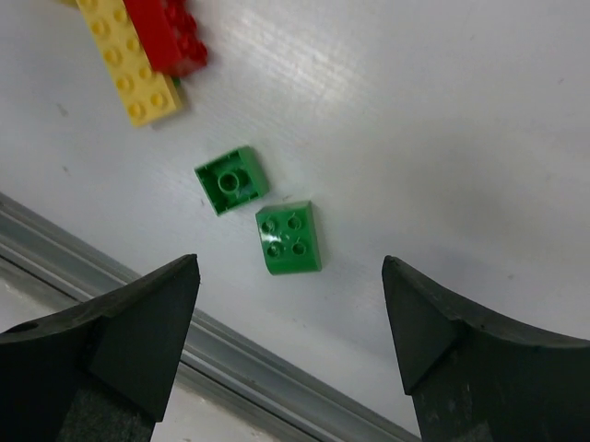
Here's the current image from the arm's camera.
- Depth check: which is nearer the camera, the spot at column 55, row 20 or the metal rail at column 240, row 368?
- The spot at column 55, row 20
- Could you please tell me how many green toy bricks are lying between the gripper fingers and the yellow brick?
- There are two green toy bricks.
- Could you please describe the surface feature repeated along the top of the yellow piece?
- Rows of round raised studs
- Which one's nearer, the spot at column 562, row 60 or the spot at column 106, row 395?
- The spot at column 106, row 395
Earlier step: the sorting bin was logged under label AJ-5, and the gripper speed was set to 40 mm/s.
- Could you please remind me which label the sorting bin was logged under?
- AJ-5
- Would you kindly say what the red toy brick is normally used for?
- Building toy models
